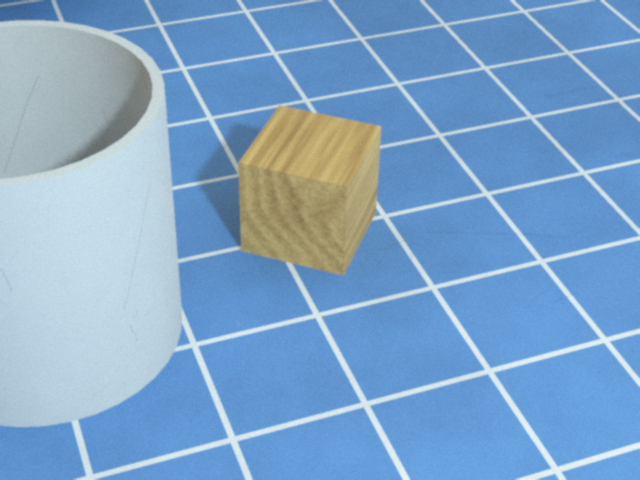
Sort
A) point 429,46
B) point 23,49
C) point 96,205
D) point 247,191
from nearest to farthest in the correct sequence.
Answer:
point 96,205 < point 23,49 < point 247,191 < point 429,46

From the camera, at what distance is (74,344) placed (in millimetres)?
296

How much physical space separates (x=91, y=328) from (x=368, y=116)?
174mm

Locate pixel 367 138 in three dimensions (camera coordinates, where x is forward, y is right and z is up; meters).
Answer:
(0.360, 0.015, 0.032)

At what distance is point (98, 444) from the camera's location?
0.306 m

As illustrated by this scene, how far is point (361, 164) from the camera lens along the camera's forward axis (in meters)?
0.351

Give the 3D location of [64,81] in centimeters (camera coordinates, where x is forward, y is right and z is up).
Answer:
(33.0, -7.4, 4.6)

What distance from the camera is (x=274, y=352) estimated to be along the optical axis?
334mm

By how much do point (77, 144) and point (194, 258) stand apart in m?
0.053

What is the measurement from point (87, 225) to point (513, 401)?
0.425 ft

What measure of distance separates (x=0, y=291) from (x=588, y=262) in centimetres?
18.9

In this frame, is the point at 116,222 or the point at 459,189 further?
the point at 459,189

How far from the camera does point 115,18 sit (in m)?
0.492

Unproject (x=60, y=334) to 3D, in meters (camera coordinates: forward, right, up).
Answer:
(0.292, -0.067, -0.024)

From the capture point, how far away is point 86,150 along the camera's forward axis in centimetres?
34.4

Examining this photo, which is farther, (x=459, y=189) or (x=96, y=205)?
(x=459, y=189)

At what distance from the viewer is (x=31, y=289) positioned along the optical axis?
280 mm

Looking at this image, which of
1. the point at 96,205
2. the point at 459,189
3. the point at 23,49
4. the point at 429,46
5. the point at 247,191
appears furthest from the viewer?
the point at 429,46

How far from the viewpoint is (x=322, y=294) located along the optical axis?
0.355 metres

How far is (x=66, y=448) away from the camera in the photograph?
30.5 centimetres

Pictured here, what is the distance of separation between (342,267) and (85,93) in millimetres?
96

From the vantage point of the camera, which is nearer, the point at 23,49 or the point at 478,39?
the point at 23,49

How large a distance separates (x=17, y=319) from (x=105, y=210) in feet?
0.121
